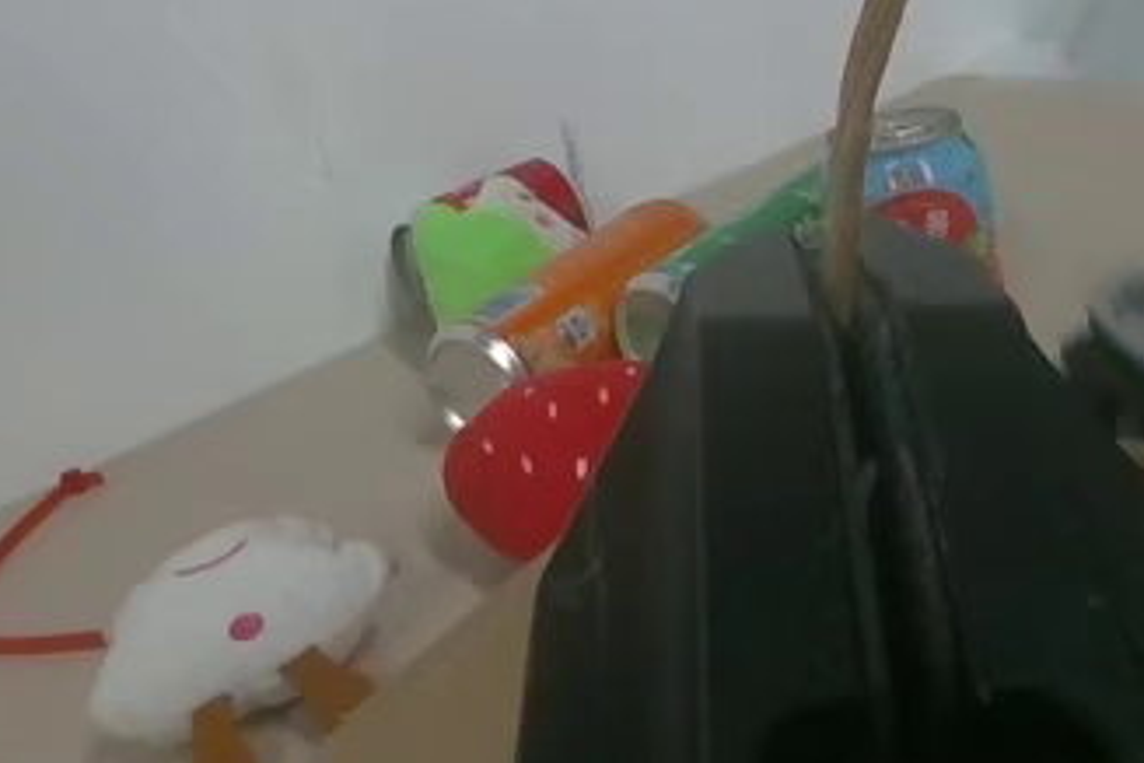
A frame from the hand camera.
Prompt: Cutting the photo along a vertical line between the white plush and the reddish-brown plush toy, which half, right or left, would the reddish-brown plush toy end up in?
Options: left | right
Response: right

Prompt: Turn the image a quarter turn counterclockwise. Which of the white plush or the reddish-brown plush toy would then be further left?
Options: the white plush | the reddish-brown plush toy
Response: the reddish-brown plush toy

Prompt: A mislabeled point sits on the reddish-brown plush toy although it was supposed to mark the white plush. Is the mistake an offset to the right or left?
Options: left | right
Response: right

